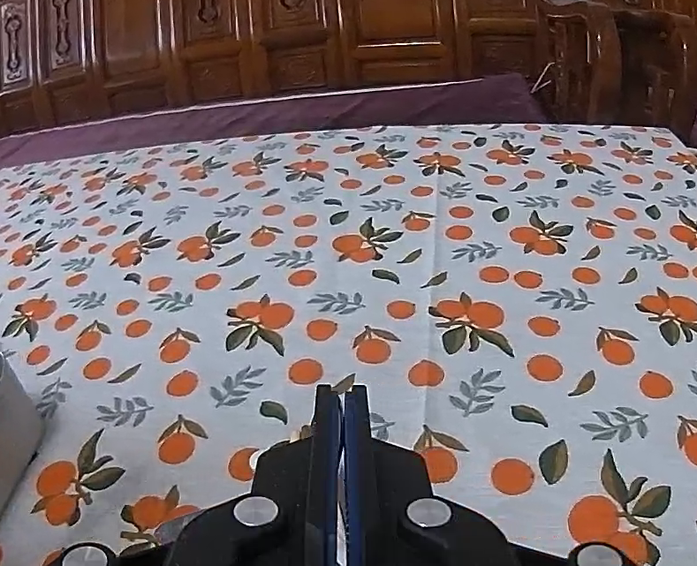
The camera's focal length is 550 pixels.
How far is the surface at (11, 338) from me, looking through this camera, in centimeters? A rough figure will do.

37

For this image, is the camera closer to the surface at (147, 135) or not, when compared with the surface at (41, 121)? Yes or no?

Yes.

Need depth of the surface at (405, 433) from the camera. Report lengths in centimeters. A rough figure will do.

27

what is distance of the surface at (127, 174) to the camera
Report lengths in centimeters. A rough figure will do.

63

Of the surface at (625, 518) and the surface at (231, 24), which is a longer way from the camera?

surface at (231, 24)

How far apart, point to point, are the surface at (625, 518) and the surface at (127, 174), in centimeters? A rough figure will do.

63

